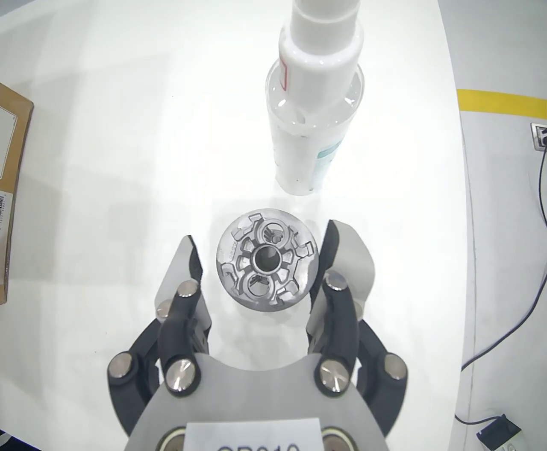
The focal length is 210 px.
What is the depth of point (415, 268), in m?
0.16
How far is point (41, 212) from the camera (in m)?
0.20
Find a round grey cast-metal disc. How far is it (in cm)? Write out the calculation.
Position in the image: (266, 253)
Endpoints: (216, 260), (318, 260)
Span in pixels = 318 − 216 = 102 px
Physical span ≈ 5.6 cm
Depth = focal length × physical span / span in pixels = 210 × 5.6 / 102 = 11.5 cm
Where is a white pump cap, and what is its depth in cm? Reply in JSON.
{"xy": [322, 41], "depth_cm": 5.1}
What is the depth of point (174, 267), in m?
0.10
